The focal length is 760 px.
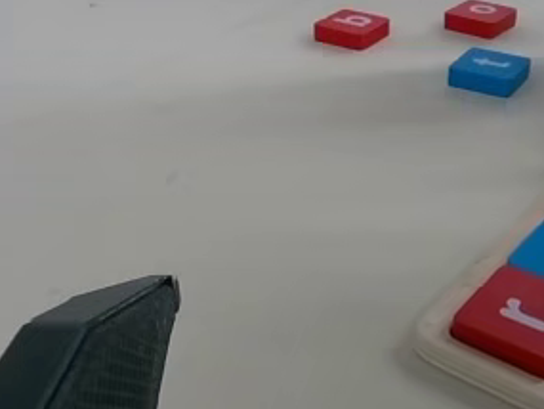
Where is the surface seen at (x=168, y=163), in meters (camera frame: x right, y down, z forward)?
(-0.038, -0.015, 0.295)

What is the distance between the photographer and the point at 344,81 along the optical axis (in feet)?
1.183

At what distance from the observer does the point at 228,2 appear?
0.466m

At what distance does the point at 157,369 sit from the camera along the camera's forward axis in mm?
97

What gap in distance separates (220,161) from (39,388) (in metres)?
0.229

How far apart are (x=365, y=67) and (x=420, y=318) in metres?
0.193

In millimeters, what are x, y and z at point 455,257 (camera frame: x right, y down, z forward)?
(58, 17, 233)

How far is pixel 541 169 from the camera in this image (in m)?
0.279

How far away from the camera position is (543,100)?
32.7cm

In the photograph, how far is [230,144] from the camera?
307mm

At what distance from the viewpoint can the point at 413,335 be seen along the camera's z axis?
206 mm

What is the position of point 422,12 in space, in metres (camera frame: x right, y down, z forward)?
(0.088, -0.111, 0.434)

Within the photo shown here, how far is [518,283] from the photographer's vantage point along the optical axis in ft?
0.639

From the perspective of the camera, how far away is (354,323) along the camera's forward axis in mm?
211
